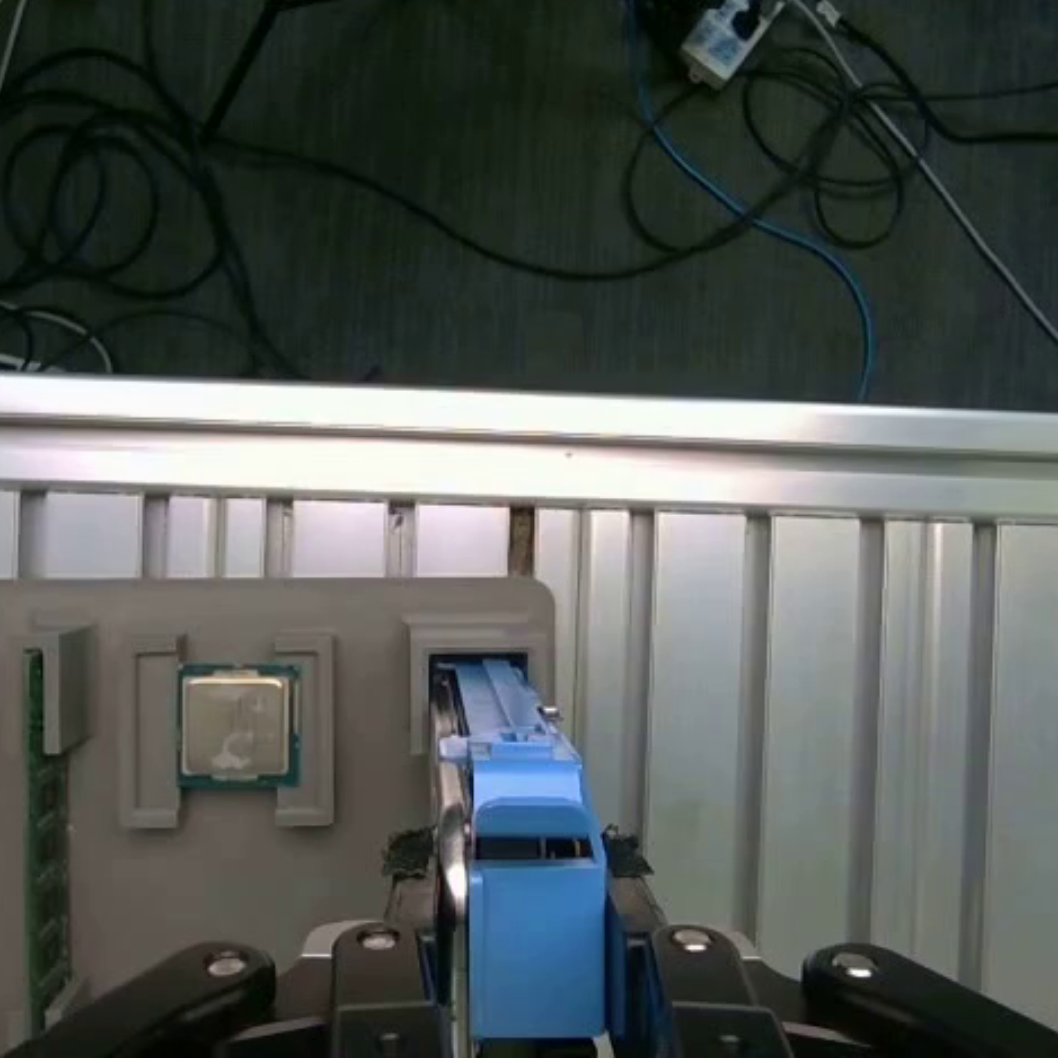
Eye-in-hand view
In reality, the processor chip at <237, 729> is 3.5 cm wide.
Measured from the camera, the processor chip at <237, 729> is 27.0 cm away.
